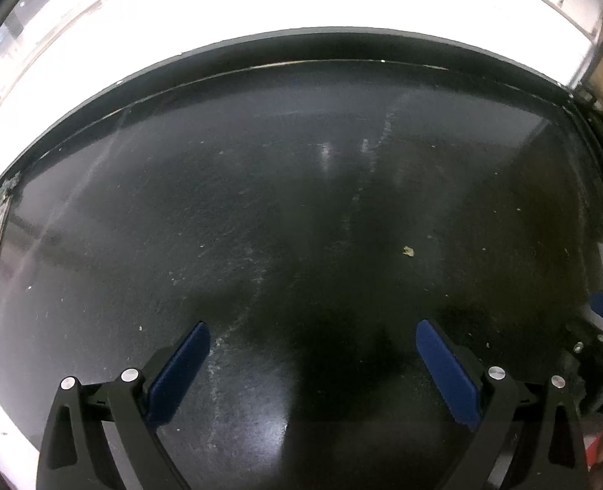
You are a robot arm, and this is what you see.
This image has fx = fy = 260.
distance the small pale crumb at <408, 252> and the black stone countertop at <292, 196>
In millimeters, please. 87mm
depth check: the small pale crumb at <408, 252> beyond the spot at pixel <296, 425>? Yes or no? yes
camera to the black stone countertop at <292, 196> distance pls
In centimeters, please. 17.6cm
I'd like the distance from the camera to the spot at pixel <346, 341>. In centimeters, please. 14.2cm
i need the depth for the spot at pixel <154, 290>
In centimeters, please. 16.2cm
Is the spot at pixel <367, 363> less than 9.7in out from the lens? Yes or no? yes
